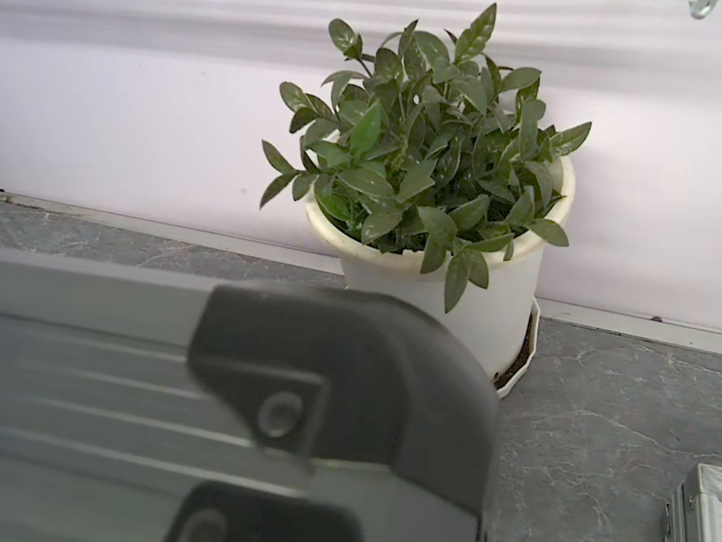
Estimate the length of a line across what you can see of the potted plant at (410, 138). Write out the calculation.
Physical size ~ 14.3 cm
Edge pixels: (323, 84), (566, 235)
Apparent size = sqrt((566 - 323)**2 + (235 - 84)**2) = 286 px
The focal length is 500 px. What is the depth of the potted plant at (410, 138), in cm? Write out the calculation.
Depth = focal length * physical size / apparent size = 500 * 14.3 / 286 = 25.0 cm
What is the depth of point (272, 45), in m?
0.366
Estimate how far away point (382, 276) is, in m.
0.263
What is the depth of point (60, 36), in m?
0.420
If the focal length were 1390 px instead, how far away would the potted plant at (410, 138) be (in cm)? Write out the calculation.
Depth = focal length * physical size / apparent size = 1390 * 14.3 / 286 = 69.5 cm
